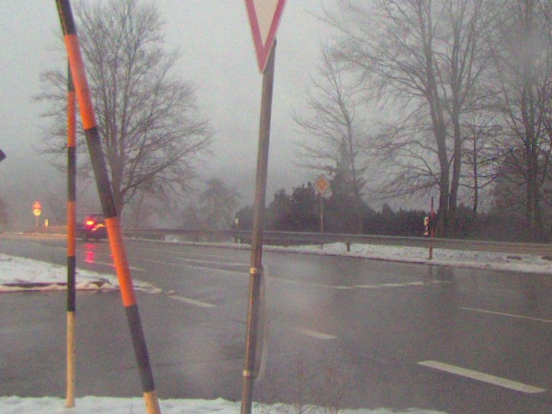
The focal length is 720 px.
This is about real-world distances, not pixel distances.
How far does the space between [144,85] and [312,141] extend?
67.2 ft

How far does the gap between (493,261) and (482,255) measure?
4.25 m

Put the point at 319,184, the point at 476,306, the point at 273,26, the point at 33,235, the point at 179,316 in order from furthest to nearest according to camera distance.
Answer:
the point at 33,235 → the point at 319,184 → the point at 476,306 → the point at 179,316 → the point at 273,26

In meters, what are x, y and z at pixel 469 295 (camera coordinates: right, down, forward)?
(3.30, 1.46, 12.33)

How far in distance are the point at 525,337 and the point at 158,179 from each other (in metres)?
44.7

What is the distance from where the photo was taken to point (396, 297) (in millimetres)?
11901

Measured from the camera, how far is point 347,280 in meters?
15.1

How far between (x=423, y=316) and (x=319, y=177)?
18004 millimetres

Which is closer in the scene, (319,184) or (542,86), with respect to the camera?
(542,86)

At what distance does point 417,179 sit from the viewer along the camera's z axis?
30505mm

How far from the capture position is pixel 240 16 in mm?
4109

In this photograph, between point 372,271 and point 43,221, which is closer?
point 372,271

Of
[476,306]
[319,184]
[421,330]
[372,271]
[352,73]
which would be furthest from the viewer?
[352,73]

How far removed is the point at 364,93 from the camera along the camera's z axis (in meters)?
35.5

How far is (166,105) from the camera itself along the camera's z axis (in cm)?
4576

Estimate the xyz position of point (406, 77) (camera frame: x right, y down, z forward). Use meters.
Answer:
(5.97, -5.71, 33.01)

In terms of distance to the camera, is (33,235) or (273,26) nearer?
(273,26)

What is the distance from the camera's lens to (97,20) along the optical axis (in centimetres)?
262

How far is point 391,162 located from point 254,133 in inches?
1053

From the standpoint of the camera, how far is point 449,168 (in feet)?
106

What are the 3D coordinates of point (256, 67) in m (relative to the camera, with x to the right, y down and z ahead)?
(-0.11, -0.76, 4.05)

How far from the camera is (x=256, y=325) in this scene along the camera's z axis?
30.0 ft

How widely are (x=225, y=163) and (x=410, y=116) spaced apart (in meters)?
29.3
